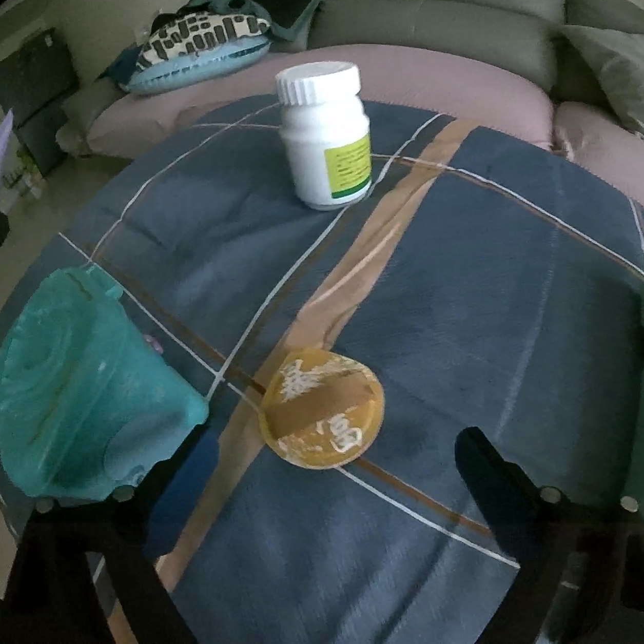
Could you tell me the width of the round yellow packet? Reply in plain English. About 0.05 m across.
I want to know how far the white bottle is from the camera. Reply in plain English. It's 0.15 m away.
